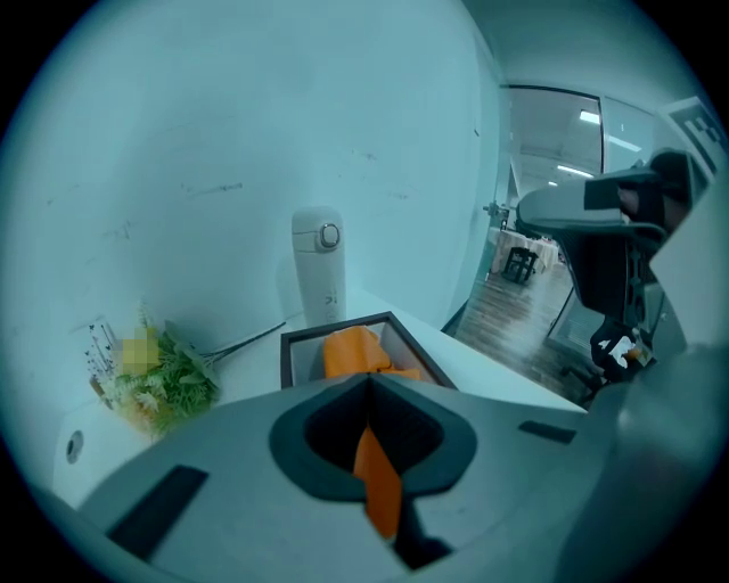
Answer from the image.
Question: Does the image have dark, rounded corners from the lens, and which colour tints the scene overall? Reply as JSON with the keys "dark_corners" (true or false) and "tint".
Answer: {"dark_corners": true, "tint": "blue-green"}

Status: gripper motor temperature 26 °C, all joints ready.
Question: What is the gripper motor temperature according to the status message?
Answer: 26 °C

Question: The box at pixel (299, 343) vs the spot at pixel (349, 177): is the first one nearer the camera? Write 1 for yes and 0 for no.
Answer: 1

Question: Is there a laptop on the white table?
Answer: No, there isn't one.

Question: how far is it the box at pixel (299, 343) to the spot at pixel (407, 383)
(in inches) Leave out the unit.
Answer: 4.4

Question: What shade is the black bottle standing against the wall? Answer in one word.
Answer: White

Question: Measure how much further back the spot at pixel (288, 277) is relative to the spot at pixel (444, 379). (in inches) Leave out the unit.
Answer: 6.3

